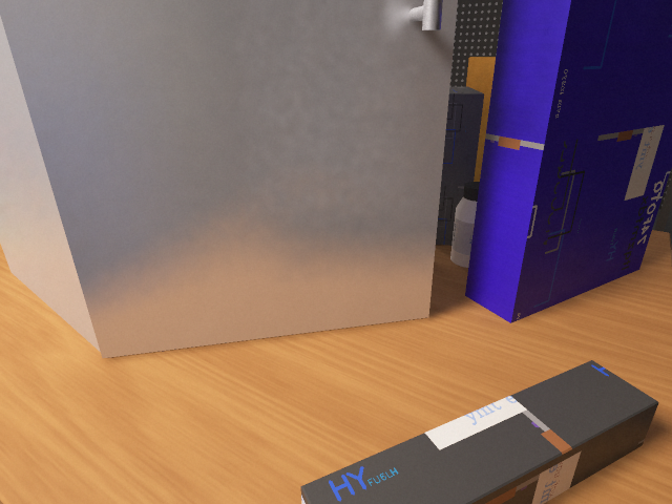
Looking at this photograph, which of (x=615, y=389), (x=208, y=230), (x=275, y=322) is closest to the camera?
(x=615, y=389)

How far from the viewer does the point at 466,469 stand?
207 millimetres

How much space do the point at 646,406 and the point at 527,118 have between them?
20.4 centimetres

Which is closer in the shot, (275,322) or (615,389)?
(615,389)

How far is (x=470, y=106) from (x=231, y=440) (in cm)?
39.5

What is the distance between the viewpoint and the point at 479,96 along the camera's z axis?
45.8 cm

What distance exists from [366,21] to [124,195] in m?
0.196

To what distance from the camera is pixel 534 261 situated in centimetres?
36.2

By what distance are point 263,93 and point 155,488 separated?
24.4 centimetres

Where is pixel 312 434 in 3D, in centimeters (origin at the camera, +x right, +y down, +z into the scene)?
(-1.5, 11.5, 27.3)

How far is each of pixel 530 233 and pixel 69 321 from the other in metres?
0.400

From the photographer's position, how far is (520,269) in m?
0.357

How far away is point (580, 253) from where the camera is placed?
39.4cm

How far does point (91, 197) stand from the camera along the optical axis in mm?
288

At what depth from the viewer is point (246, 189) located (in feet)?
1.004

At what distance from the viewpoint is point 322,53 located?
0.279 m

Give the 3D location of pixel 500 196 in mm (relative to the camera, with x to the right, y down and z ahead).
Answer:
(136, -46, 359)

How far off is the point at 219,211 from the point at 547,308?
0.305 m

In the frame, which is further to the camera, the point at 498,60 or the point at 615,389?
the point at 498,60

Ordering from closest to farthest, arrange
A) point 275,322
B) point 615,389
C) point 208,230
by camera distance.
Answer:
1. point 615,389
2. point 208,230
3. point 275,322

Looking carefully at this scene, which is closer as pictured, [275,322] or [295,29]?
[295,29]

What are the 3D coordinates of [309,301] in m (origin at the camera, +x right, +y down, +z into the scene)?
(-0.022, 0.041, 0.354)

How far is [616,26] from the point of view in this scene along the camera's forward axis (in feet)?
1.005
